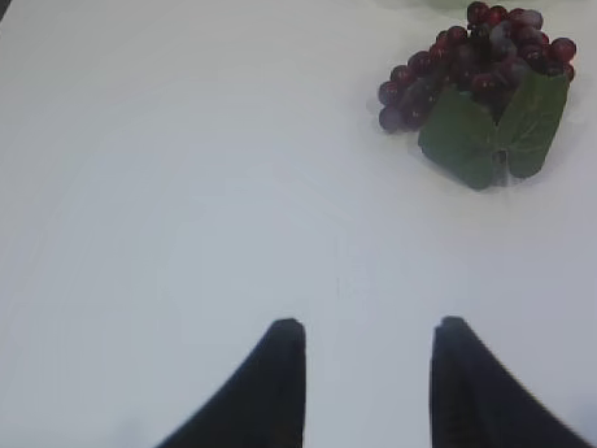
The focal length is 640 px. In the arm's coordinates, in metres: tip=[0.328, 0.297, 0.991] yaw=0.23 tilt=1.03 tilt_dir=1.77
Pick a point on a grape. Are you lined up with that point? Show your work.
Grape: at (486, 66)
Going straight down, the gripper lands: below the image
Offset right in the image ≈ 0.104 m
Offset up in the image ≈ 0.317 m
Image right, in the arm's axes = (cos(yaw), sin(yaw)) = (cos(0.23), sin(0.23)) = (0.974, 0.228)
Image up, in the arm's axes = (-sin(yaw), cos(yaw)) = (-0.228, 0.974)
Move = offset right × image right + offset up × image up = 0.104 × (0.974, 0.228) + 0.317 × (-0.228, 0.974) = (0.029, 0.332) m
Goal = tip + move = (0.328, 0.297) + (0.029, 0.332) = (0.357, 0.629) m
Distance to move = √(0.029² + 0.332²) = 0.333 m
Lined up (within 0.02 m)? 0.333 ≥ 0.02, so no
